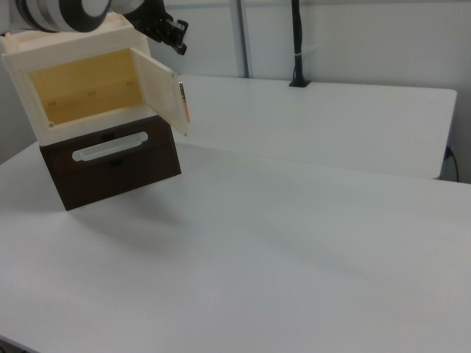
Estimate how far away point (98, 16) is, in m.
0.686
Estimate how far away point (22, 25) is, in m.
0.717
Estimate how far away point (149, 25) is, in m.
0.823
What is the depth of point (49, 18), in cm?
67.6
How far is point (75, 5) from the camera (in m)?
0.653
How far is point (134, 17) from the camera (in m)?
0.800
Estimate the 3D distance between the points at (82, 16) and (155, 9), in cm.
17.7
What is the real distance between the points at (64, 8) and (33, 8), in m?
0.065
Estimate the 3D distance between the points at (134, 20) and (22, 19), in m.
0.189
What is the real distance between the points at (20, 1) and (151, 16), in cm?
21.7
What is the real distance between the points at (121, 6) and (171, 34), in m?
0.140
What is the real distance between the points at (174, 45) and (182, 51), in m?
0.027
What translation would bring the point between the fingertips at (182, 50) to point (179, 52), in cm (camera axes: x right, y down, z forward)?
-0.7, 0.7, -0.7
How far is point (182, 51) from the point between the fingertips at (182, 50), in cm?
1.2
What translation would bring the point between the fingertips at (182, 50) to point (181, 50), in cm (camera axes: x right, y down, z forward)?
-0.1, 0.4, -1.4
